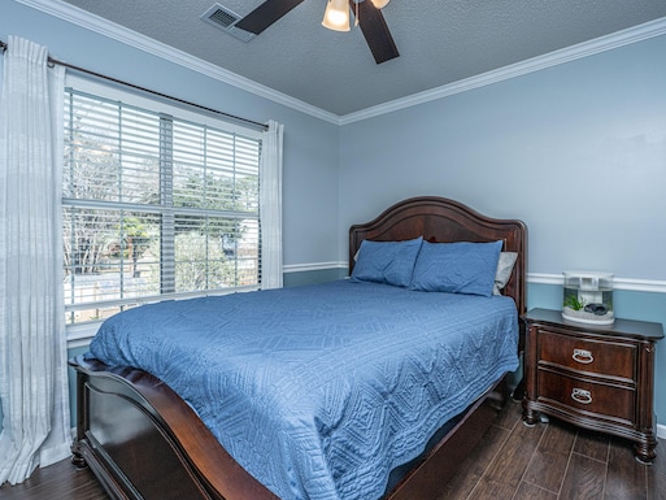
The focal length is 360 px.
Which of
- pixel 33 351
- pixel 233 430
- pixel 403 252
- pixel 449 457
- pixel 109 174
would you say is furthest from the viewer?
pixel 403 252

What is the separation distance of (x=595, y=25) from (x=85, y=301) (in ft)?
12.1

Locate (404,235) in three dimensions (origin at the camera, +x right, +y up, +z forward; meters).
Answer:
(0.69, 0.13, 3.33)

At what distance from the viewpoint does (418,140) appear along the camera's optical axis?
11.1 ft

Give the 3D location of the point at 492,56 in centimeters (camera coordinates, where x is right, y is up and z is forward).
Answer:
(121, 145, 263)

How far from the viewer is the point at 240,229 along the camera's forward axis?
10.4 feet

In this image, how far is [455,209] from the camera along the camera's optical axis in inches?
119

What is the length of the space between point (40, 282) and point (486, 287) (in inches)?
108

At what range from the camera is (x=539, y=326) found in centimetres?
224

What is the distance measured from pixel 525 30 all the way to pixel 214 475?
2911 mm

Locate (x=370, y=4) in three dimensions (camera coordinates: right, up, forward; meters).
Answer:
(0.18, 1.11, 1.62)

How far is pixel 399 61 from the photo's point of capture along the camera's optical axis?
2740mm

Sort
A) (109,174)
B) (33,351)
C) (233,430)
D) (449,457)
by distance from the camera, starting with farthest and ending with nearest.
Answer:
(109,174)
(33,351)
(449,457)
(233,430)

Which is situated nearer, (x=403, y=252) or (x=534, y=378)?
(x=534, y=378)

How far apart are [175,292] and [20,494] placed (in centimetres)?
133

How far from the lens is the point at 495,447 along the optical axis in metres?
2.02

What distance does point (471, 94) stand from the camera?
3028mm

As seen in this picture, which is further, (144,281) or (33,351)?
(144,281)

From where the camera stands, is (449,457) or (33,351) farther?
(33,351)

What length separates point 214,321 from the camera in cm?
164

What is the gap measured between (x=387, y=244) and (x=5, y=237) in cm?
254

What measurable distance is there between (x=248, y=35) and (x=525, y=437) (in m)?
3.16

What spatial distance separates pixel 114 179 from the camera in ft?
8.09
